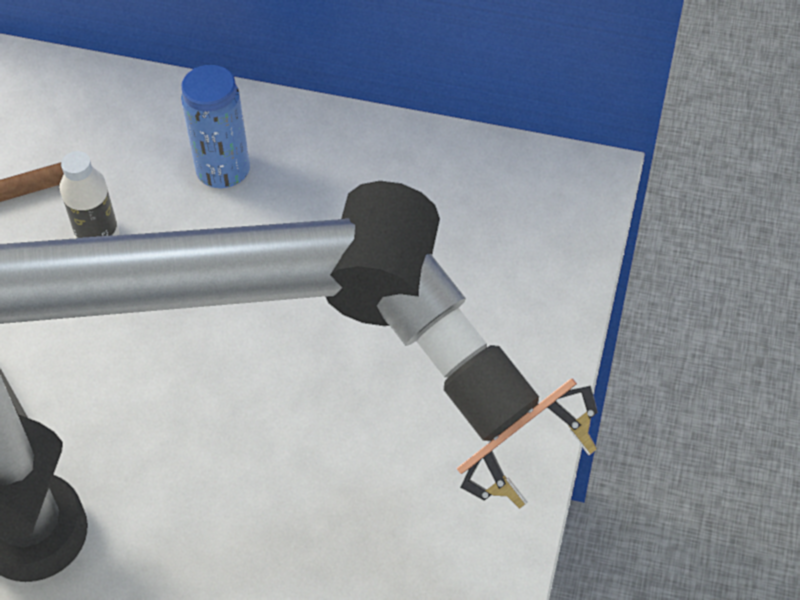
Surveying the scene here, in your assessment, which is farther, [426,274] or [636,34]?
[636,34]

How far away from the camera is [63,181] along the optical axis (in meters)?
1.541

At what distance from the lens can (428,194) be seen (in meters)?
1.653

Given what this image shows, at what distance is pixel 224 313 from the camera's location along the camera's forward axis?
1.563 meters

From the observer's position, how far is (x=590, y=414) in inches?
44.08

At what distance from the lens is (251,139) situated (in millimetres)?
1704

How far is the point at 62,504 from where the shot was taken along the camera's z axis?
1395mm

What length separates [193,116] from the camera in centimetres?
156.2

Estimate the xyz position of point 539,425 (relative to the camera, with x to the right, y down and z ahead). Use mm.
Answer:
(142, 128, 1478)

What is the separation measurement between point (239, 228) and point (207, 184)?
544 mm

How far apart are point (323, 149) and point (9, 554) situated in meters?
0.597

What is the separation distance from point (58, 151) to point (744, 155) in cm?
156.0

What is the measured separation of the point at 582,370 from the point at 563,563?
90.1 centimetres

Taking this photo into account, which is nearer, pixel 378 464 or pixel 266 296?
pixel 266 296

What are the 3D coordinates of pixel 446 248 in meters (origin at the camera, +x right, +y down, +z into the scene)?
(0.051, -0.057, 1.609)

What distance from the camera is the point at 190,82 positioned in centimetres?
156.0

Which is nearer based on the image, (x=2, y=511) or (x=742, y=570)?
(x=2, y=511)

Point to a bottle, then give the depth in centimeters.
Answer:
(86, 198), 154.0 centimeters
